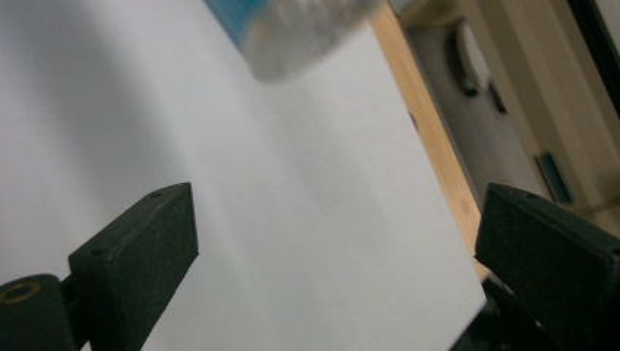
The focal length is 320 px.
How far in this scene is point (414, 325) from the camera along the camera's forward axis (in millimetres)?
331

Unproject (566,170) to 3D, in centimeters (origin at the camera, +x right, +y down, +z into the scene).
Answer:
(91.3, -2.1, 111.4)

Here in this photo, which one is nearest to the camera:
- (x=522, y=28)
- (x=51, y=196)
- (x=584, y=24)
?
(x=51, y=196)

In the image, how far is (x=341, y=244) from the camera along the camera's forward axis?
0.305 meters

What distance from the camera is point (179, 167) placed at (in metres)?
0.241

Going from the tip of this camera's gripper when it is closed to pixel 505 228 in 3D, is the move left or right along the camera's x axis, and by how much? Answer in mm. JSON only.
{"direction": "right", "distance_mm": 44}

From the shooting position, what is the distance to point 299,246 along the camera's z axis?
28.0 cm

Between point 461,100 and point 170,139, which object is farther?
point 461,100

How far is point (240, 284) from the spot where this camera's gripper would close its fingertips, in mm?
164

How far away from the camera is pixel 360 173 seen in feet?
1.120

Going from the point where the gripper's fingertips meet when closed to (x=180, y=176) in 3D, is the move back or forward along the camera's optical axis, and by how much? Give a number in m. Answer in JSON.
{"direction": "forward", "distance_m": 0.128}

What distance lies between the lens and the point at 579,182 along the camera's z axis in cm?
109.6

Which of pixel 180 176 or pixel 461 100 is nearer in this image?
pixel 180 176

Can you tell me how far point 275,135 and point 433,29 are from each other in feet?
5.419

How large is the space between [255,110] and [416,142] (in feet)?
0.726

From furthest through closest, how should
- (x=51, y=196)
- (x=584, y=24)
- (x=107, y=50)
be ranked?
1. (x=584, y=24)
2. (x=107, y=50)
3. (x=51, y=196)

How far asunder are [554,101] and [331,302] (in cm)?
123.8

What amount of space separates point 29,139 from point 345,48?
1.024 ft

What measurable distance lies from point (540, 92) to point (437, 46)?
0.620m

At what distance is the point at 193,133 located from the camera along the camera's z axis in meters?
0.253

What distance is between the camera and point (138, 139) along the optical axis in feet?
0.756

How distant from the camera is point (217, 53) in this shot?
28.3 cm

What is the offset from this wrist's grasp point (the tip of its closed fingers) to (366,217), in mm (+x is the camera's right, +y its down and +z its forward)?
(51, 34, 218)

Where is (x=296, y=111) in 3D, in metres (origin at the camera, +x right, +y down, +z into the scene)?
(-0.012, -0.064, 0.315)

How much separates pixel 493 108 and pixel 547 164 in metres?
0.692

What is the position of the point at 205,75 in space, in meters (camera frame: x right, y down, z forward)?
(-0.089, -0.087, 0.272)

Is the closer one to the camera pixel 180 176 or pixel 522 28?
pixel 180 176
